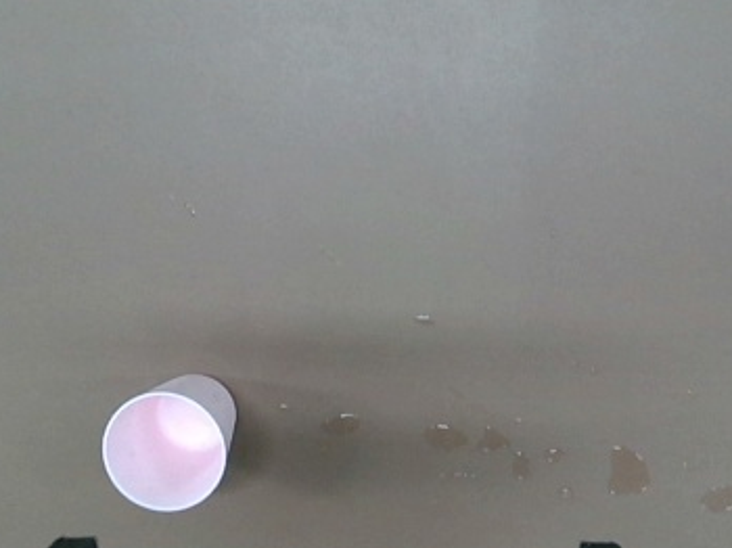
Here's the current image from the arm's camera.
> Please work out how wide the pink cup located at [168, 450] is.
(A) 8 cm (B) 15 cm (C) 47 cm (D) 27 cm
A
